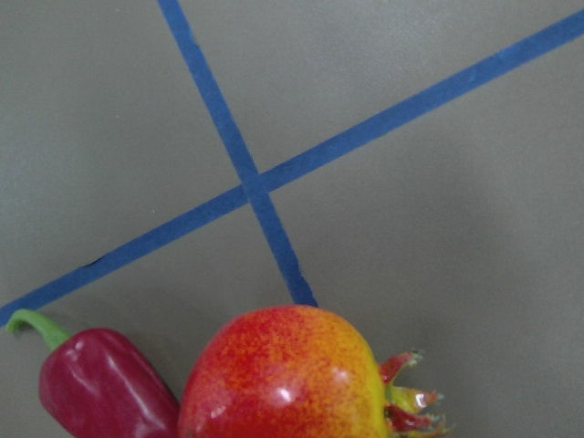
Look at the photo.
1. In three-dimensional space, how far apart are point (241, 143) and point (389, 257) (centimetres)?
approximately 8.8cm
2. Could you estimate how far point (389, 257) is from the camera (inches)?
approximately 7.4in
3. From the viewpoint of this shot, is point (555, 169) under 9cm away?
no
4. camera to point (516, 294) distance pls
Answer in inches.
approximately 7.0in
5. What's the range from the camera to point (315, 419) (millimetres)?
approximately 130mm
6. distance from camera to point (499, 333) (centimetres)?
approximately 17.8cm
